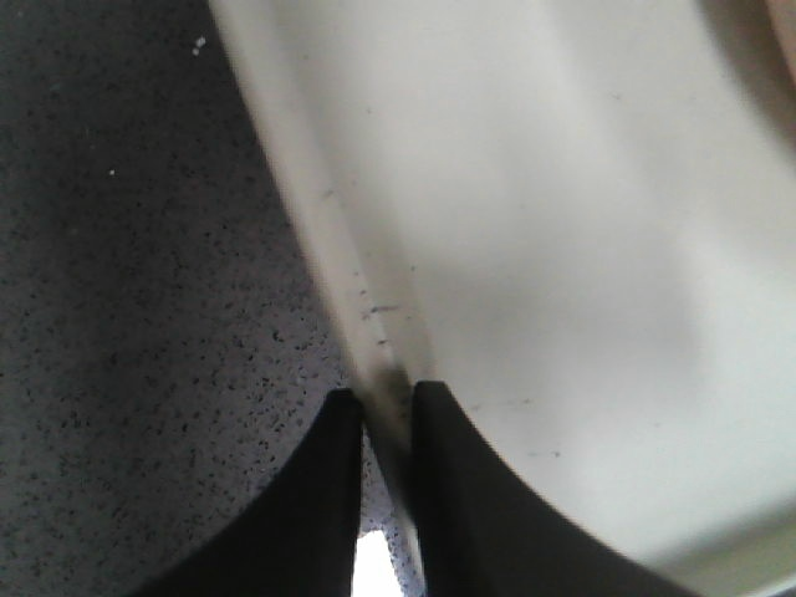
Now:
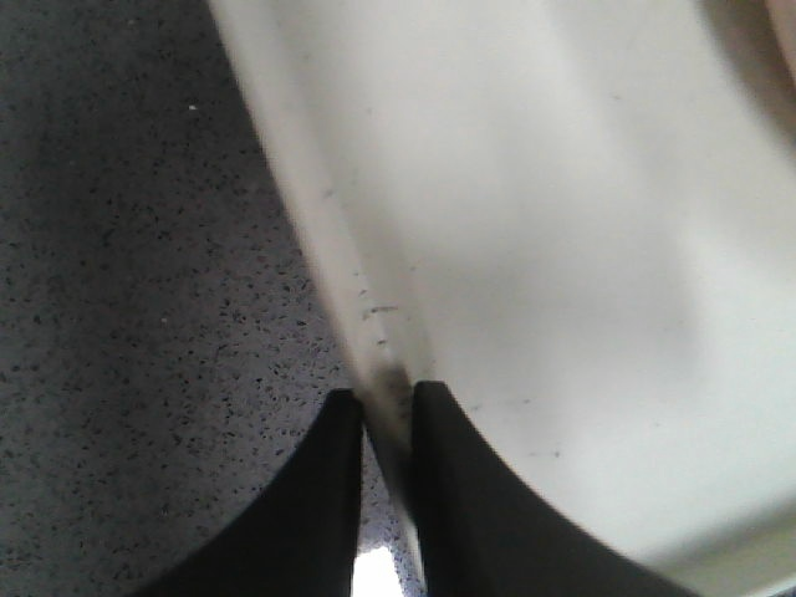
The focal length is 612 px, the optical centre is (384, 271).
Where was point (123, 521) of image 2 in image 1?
[70, 369]
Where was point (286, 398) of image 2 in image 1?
[235, 254]
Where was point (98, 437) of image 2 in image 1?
[46, 286]
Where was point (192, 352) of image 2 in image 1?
[140, 206]
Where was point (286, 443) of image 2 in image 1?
[235, 297]
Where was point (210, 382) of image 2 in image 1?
[158, 235]
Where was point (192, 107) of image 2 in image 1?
out of view
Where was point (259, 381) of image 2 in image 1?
[207, 236]
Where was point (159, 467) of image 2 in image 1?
[107, 317]
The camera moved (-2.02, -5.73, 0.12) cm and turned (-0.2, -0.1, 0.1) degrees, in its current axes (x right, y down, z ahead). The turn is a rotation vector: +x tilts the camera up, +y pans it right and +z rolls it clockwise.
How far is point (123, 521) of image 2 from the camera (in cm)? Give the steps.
Same point in image 1: (70, 369)
Lens distortion: small
Without the rotation = (70, 369) rotated by (0.2, 0.1, -0.1) degrees = (72, 367)
Shift in y = 367 - 521 = -154 px
Pixels from centre = 367 - 271 = 96 px
Depth = (focal length · move down - pixels from centre · move ahead) / shift = (612 · (-5.73) - 96 · 0.12) / (-154) = (-3506.76 - 11.52) / (-154) = -3518.28 / (-154) = 22.8 cm
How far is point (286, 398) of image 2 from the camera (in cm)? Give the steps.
Same point in image 1: (235, 254)
Lens distortion: small
Without the rotation = (235, 254) rotated by (0.2, 0.1, -0.1) degrees = (236, 252)
Shift in y = 252 - 398 = -146 px
Pixels from centre = 252 - 271 = -19 px
Depth = (focal length · move down - pixels from centre · move ahead) / shift = (612 · (-5.73) - (-19) · 0.12) / (-146) = (-3506.76 - (-2.28)) / (-146) = -3504.48 / (-146) = 24.0 cm
